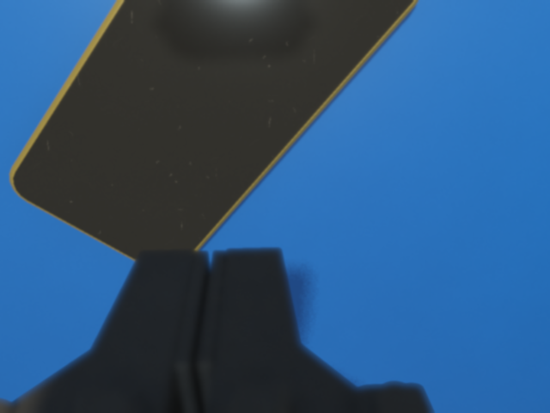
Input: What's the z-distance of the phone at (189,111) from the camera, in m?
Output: 0.174 m.
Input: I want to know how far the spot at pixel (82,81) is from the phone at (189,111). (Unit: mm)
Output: 37 mm.
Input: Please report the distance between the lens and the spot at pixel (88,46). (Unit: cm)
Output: 16.3 cm.
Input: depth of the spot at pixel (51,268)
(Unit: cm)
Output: 21.6 cm.
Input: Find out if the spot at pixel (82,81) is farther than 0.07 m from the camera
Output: Yes.
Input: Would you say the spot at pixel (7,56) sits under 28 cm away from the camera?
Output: Yes.
